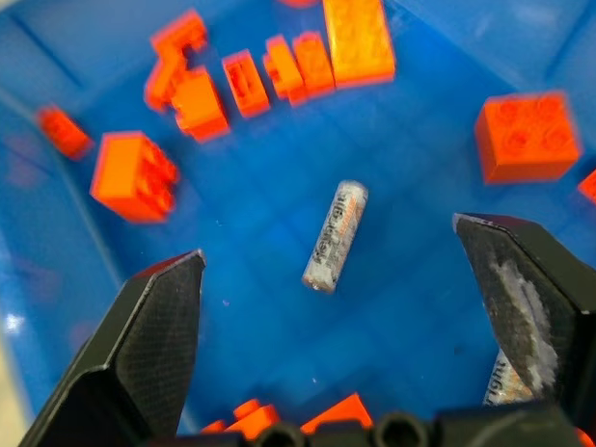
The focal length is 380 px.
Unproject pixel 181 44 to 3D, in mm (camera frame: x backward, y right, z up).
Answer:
(-214, -66, 102)

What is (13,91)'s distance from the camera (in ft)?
0.644

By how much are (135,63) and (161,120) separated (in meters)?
0.047

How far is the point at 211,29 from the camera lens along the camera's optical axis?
224mm

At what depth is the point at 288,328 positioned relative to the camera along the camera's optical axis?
0.161m

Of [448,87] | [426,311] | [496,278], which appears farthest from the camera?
[448,87]

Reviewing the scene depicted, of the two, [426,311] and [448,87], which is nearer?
[426,311]

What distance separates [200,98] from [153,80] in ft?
0.108

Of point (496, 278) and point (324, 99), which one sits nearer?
point (496, 278)

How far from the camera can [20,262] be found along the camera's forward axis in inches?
4.94

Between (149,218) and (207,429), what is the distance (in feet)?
0.320

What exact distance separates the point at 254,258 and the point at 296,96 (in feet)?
0.288

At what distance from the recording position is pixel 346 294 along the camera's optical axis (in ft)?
0.543

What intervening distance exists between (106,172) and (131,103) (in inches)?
2.71

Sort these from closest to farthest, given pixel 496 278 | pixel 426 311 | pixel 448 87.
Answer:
pixel 496 278, pixel 426 311, pixel 448 87

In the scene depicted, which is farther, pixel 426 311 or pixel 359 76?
pixel 359 76

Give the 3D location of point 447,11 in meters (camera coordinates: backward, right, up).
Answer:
(-0.189, 0.075, 0.107)

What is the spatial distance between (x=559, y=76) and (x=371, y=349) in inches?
5.42

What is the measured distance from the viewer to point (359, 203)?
0.572 ft

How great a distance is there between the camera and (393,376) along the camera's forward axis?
150mm

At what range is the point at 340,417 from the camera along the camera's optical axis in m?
0.138

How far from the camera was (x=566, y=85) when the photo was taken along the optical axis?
156 mm

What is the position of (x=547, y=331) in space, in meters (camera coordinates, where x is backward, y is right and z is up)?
(-0.066, 0.044, -0.019)
